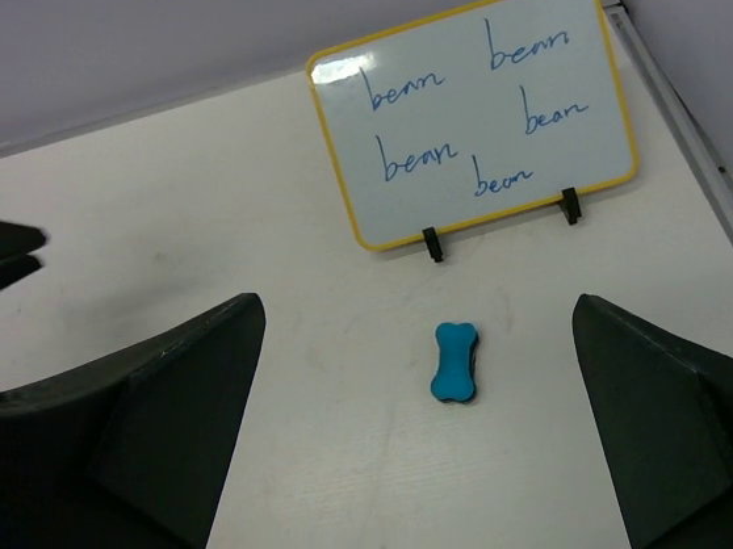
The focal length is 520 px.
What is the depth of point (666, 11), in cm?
61.7
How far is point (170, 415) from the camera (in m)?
0.096
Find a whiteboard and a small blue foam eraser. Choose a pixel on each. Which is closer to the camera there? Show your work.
Whiteboard: at (463, 114), depth ≈ 51.4 cm
Small blue foam eraser: at (453, 385), depth ≈ 46.2 cm
Compare the depths: 46.2 < 51.4
Closer: small blue foam eraser
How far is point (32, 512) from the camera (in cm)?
6.5
